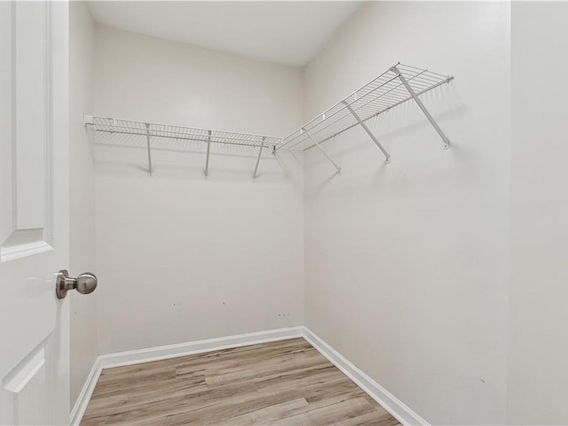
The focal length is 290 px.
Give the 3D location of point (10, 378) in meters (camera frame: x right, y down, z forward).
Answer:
(-0.42, 0.25, 0.44)

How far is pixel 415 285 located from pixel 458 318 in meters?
0.26

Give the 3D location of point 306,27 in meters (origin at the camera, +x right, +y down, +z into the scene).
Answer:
(0.17, -1.37, 2.13)

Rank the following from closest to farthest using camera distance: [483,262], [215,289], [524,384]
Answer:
[524,384] < [483,262] < [215,289]

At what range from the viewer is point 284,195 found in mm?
2643

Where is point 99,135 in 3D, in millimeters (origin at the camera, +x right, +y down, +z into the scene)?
(-1342, -564, 2122)

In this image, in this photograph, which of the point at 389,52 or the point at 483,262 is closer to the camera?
the point at 483,262

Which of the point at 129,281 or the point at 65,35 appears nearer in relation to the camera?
the point at 65,35

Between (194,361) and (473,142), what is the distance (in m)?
2.28

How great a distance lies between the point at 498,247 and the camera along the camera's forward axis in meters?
1.12

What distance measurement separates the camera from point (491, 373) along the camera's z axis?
115cm

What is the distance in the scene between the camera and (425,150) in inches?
56.7

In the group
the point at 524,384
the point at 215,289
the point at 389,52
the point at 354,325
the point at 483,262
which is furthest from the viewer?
the point at 215,289

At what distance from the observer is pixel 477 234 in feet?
3.94

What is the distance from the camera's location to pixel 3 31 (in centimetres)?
44

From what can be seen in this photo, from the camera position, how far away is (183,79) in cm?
234

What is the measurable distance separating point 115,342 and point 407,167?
7.69 feet

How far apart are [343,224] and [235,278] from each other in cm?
104

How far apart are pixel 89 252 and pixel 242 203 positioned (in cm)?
114

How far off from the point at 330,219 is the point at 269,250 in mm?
646

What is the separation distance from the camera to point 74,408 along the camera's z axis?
1.55 m

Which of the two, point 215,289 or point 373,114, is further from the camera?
point 215,289

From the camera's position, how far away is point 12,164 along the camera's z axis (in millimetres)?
463
